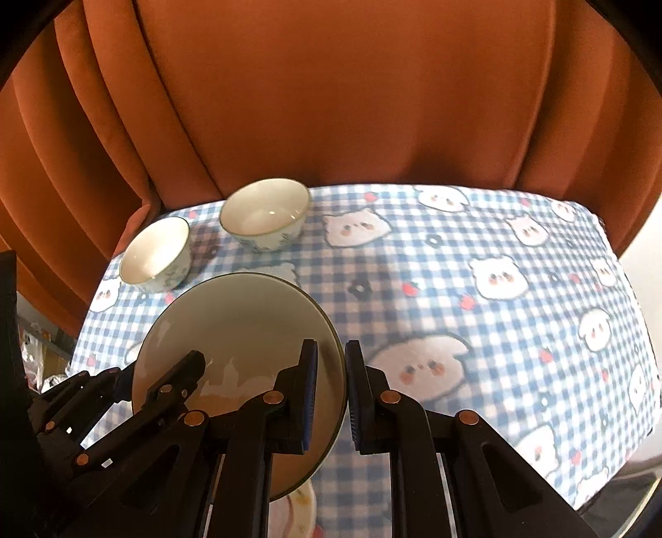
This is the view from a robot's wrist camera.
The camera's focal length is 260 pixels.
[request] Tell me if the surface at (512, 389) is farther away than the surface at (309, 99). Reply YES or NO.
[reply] NO
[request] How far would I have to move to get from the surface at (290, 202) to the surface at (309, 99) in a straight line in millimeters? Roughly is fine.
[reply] My estimate is 160 millimetres.
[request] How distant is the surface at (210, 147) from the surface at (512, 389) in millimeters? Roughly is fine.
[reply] It's about 553 millimetres.
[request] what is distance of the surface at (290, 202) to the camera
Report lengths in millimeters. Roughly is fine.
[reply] Estimated at 350 millimetres.
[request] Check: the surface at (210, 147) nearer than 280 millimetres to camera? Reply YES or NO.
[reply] NO
